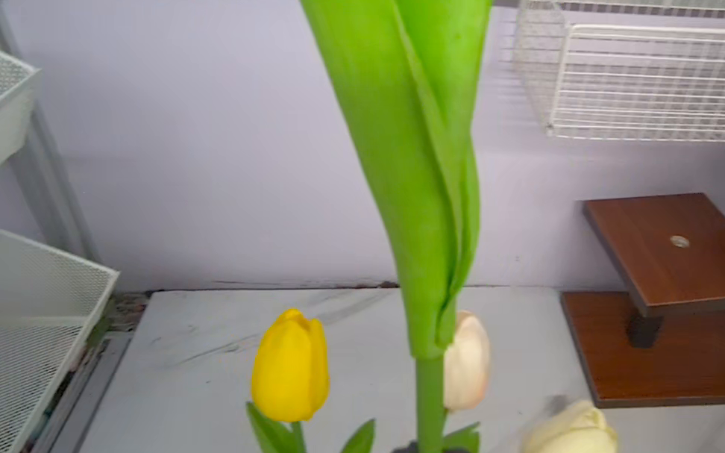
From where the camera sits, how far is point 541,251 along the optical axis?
0.629 meters

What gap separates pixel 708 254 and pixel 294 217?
0.466 metres

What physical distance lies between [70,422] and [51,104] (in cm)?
31.0

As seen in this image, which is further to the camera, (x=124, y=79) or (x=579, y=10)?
(x=124, y=79)

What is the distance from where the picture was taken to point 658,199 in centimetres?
53.7

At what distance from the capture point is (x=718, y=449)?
1.611 feet

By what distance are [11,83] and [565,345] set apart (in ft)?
1.895

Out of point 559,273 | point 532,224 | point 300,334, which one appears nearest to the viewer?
point 300,334

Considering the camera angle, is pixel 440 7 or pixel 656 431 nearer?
pixel 440 7

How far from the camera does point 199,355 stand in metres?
0.628

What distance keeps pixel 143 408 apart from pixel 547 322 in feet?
1.538

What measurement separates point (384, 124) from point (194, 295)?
2.188ft

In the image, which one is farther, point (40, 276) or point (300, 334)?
point (40, 276)

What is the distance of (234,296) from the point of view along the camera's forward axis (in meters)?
0.689

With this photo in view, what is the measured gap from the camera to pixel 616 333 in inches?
23.18

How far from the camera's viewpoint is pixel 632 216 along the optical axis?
20.38 inches

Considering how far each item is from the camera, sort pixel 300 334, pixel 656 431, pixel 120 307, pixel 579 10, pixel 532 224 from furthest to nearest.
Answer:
1. pixel 120 307
2. pixel 532 224
3. pixel 656 431
4. pixel 579 10
5. pixel 300 334

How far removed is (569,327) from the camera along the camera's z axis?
0.619 meters

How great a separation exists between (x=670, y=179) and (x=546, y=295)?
214 mm

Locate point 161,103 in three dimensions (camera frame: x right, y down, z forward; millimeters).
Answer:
(-205, -123, 561)

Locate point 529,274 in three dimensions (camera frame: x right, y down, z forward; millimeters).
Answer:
(227, 60, 654)

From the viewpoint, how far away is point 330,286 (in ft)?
2.294

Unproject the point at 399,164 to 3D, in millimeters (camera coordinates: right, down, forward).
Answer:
(6, -8, 72)
